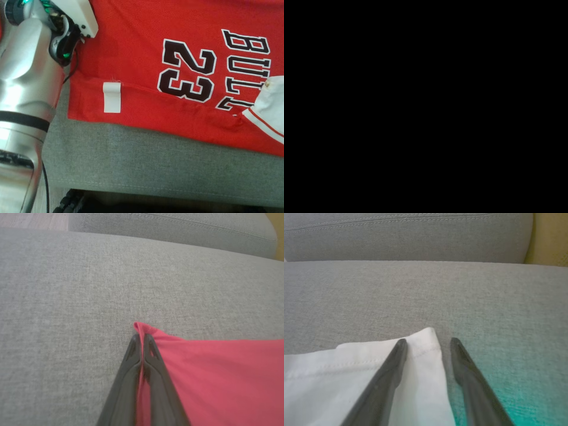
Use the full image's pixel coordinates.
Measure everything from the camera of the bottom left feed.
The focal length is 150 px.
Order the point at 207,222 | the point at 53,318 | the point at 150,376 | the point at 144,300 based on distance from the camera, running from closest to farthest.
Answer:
the point at 150,376 → the point at 53,318 → the point at 144,300 → the point at 207,222

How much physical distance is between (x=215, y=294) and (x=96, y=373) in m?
0.121

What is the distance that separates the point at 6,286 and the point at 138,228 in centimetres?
25.9

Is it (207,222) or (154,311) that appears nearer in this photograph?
(154,311)

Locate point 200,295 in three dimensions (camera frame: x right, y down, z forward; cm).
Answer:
(5.2, -2.2, 12.8)

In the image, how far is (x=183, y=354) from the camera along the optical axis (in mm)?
94

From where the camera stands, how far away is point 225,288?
0.464ft

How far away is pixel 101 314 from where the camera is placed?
9.9cm

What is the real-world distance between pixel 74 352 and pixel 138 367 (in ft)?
0.129

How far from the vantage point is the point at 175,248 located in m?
0.165

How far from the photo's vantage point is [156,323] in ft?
0.341

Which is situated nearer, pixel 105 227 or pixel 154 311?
pixel 154 311

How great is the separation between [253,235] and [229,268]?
0.957 ft

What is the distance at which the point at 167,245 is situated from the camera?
16.4cm

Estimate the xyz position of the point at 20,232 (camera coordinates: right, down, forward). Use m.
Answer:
(-0.112, -0.081, 0.131)

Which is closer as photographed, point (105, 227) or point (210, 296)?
point (210, 296)

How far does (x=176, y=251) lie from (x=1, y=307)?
0.162m

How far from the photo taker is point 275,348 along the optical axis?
0.109 m

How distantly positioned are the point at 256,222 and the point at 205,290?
0.368 m

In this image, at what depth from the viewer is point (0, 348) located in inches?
3.04

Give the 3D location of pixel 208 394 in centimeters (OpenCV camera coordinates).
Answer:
(3.9, 4.5, 8.2)

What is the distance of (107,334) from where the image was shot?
93 mm

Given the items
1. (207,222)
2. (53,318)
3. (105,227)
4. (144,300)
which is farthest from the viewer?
(207,222)
